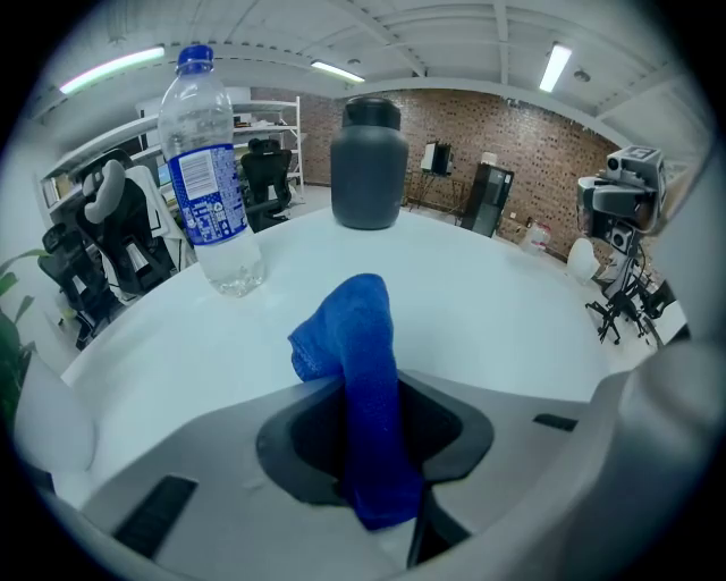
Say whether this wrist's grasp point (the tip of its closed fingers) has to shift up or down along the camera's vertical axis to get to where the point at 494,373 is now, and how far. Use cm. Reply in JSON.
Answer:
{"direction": "down", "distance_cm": 2.1}

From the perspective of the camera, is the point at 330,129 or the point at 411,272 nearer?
the point at 411,272

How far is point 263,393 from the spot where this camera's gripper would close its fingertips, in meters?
0.083

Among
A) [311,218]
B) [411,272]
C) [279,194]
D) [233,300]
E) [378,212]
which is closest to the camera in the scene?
[233,300]

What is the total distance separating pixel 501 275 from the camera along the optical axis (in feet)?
0.760

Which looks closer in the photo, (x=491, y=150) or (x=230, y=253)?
(x=230, y=253)

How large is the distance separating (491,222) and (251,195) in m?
3.134

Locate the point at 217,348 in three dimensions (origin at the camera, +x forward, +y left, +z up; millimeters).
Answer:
(115, 128, -54)

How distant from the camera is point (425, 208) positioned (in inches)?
135.88

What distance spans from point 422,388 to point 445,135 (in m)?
4.113

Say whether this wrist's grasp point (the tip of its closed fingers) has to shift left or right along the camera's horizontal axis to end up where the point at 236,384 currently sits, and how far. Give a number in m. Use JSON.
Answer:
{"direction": "left", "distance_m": 0.104}

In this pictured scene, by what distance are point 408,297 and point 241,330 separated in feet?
0.554

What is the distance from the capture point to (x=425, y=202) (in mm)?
3405

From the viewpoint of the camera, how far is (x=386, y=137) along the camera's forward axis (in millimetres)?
207

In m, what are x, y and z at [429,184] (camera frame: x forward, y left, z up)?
(3.160, -1.322, 2.159)

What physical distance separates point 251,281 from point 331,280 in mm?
89

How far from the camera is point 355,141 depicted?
207 millimetres

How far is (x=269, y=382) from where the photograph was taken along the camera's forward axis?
0.104 metres

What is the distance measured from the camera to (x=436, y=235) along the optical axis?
12.46 inches

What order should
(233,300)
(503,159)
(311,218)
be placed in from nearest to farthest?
(233,300), (311,218), (503,159)

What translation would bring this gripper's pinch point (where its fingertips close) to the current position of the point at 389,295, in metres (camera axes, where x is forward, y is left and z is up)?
(0.072, -0.017, 0.044)

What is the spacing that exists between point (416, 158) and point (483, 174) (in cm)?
170.7

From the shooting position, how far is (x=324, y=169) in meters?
3.885

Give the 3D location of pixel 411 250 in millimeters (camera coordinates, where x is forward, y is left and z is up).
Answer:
(262, -71, 58)

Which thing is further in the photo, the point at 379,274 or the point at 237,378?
the point at 379,274

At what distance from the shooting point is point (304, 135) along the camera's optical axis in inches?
137.98

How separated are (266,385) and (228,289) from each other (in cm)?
11.1
